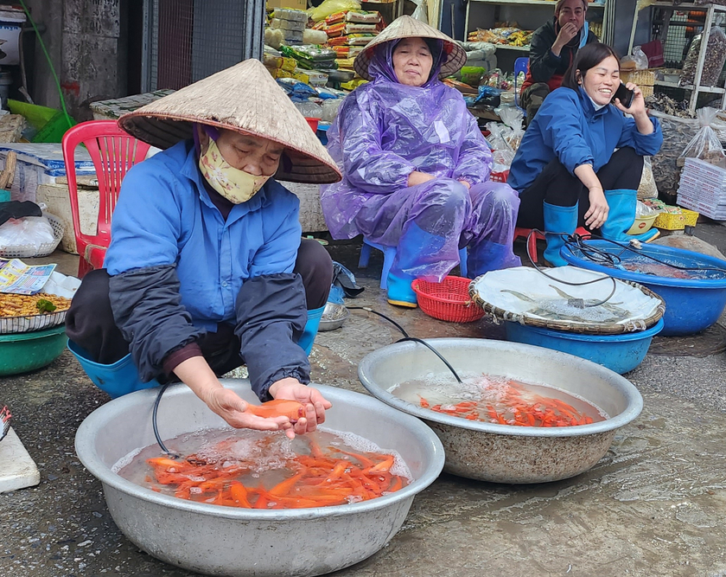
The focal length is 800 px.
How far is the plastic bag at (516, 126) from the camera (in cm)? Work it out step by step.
Opposite edges: (506, 106), (514, 151)
Actual size: about 34.3 cm
Apparent size = sqrt((514 - 506)^2 + (151 - 106)^2) = 46 px
Depth = focal length * actual size / apparent size = 800 * 34.3 / 46 = 596.5 cm
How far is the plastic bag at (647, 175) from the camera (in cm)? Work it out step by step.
Opposite edges: (647, 156), (647, 198)
Actual size: about 31.9 cm
Apparent size = 198 - 156 = 42 px
Depth = focal length * actual size / apparent size = 800 * 31.9 / 42 = 607.6 cm
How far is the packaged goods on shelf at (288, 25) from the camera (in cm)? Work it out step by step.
Opposite edges: (270, 22), (305, 27)
Actual size: about 32.8 cm
Apparent size = sqrt((305 - 270)^2 + (27 - 22)^2) = 35 px
Depth = focal length * actual size / apparent size = 800 * 32.8 / 35 = 749.7 cm
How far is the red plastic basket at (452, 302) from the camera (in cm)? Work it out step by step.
Opposite edges: (412, 282), (484, 314)
Actual size: about 36.4 cm
Apparent size = sqrt((484 - 412)^2 + (314 - 282)^2) = 79 px
Depth = focal length * actual size / apparent size = 800 * 36.4 / 79 = 368.6 cm
